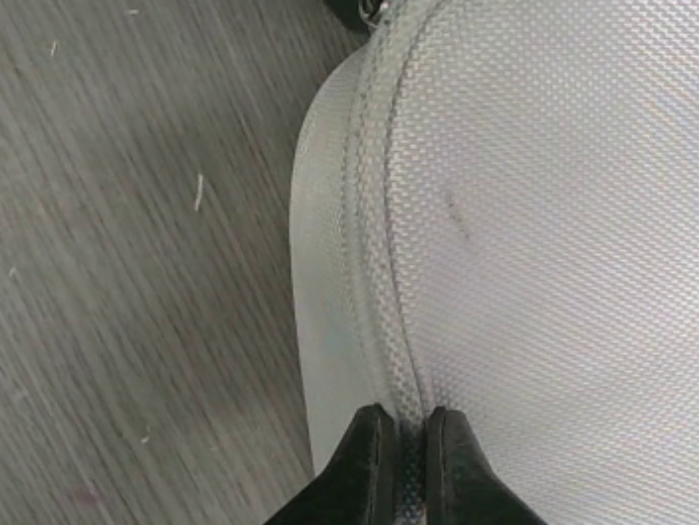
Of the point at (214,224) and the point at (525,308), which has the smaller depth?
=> point at (525,308)
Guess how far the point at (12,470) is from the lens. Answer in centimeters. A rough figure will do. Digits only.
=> 21
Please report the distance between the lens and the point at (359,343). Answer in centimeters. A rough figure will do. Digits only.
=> 14
